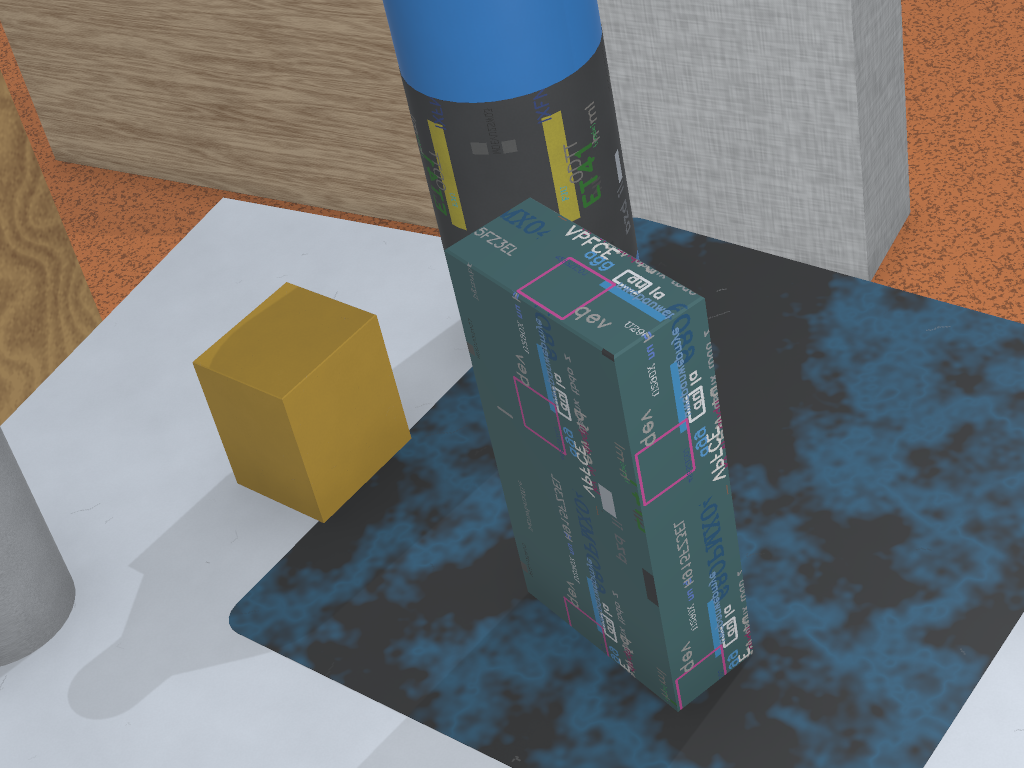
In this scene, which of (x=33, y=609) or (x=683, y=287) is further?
(x=33, y=609)

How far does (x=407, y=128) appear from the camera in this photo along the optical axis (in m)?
2.429

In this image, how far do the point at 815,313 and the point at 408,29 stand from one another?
241 millimetres

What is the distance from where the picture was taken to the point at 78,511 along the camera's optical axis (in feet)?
2.802

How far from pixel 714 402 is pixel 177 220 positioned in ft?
6.926

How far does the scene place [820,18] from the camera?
2.060 metres

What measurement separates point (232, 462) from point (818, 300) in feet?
0.924

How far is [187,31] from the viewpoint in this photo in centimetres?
250.9

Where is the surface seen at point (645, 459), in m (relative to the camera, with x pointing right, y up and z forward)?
(0.045, -0.025, 0.626)

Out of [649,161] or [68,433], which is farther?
[649,161]

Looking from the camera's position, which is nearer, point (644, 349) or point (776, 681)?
point (644, 349)

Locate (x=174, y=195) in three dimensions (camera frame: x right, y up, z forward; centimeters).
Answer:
(-49.0, 27.4, 271.2)

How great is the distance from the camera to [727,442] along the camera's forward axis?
2.669 ft

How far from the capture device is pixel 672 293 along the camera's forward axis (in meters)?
0.612

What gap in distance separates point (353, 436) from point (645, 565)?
0.660 ft

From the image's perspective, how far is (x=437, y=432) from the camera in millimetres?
852

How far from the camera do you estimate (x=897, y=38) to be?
2.193 metres

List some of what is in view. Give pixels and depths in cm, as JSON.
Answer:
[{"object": "block", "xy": [304, 400], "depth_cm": 78.3}]
